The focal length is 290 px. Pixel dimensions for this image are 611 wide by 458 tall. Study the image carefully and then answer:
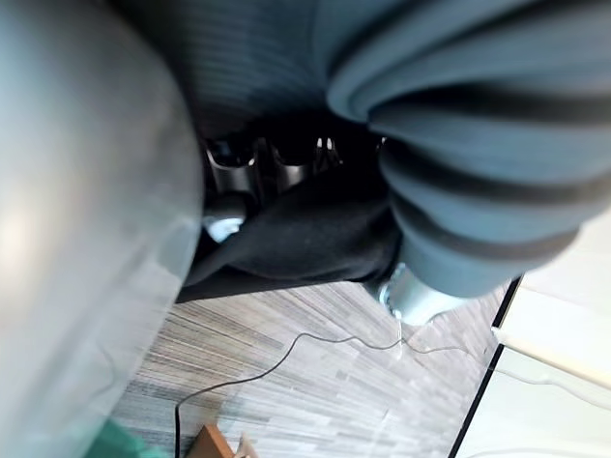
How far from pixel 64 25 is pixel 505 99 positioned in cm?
15.0

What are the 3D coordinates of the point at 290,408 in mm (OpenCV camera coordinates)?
(-51, 618, 993)

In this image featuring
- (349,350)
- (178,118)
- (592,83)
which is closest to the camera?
(592,83)

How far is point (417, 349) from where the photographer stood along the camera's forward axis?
1.51m

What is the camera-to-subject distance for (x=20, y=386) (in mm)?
100

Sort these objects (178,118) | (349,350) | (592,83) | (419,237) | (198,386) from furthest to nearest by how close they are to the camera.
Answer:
(349,350)
(198,386)
(178,118)
(419,237)
(592,83)

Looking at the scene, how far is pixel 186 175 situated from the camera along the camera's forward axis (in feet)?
0.53

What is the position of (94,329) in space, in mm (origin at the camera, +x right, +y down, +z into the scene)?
(-108, 51, 152)

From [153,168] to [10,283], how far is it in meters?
0.07

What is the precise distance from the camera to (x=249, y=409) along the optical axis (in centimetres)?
89.9

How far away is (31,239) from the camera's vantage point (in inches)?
4.40

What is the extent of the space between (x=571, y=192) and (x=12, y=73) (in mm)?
150

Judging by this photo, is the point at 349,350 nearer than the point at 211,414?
No

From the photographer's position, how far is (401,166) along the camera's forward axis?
100 millimetres

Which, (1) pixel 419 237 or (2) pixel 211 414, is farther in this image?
(2) pixel 211 414

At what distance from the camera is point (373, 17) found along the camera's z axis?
0.220 feet

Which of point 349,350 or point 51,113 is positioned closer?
point 51,113

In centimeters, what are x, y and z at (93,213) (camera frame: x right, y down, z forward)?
(-8.0, -0.6, 11.4)

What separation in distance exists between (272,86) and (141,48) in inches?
2.31

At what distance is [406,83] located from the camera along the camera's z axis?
0.08 metres

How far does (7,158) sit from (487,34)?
11.3cm

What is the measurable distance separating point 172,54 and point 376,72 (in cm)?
11.2

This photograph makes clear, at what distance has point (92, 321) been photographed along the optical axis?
0.15 meters
